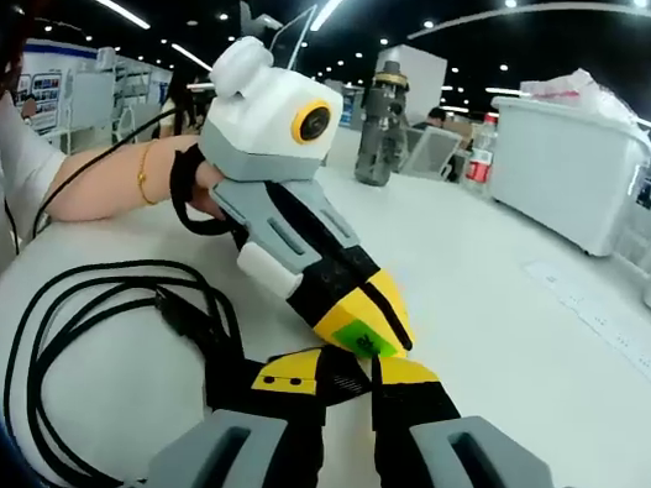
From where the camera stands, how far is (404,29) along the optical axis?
3163 mm

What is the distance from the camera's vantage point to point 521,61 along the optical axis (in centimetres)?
259.7

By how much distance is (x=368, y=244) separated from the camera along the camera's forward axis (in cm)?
26.0

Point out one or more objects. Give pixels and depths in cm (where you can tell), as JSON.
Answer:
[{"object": "bottle", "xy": [384, 124], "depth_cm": 43.6}, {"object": "cable", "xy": [37, 379]}]

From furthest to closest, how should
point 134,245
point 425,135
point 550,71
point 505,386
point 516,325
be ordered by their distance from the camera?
point 550,71
point 425,135
point 134,245
point 516,325
point 505,386

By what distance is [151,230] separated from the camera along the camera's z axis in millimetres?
220

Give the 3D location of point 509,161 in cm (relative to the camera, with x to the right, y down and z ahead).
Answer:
(44.2, -19.8, 49.6)

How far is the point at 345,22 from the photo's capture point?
133.98 inches

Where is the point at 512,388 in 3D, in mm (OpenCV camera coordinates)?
(105, 88, 107)

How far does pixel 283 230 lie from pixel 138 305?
0.11m

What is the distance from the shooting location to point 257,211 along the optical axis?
13.3 centimetres

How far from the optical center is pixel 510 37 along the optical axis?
7.115ft

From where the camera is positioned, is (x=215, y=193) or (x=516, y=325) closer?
(x=215, y=193)

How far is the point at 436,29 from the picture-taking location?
2.73 metres

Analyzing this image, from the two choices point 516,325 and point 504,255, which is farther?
point 504,255

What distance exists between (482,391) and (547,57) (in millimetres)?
4732

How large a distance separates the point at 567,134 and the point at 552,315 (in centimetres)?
42.4

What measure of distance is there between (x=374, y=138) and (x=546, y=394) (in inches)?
18.24
